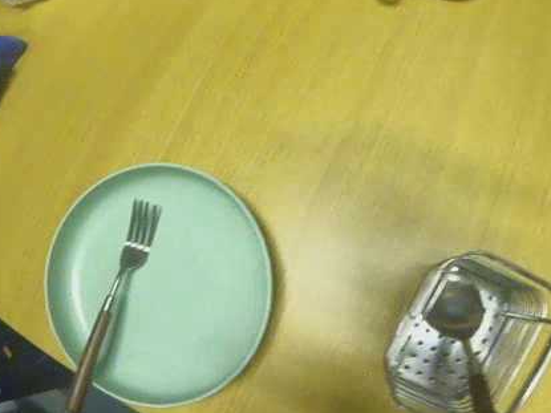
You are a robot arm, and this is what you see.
distance camera the bench at 357,128
Roughly 34.5 centimeters.
Is the plate at 198,312 at less than 20 centimeters from the camera? Reply YES or NO.
NO
Need the farther of the surface at 332,331 and the surface at 82,221 from the camera.
Farther: the surface at 82,221
Estimate how far from the lens the surface at 442,368 is.
I'd estimate 27.2 centimeters.
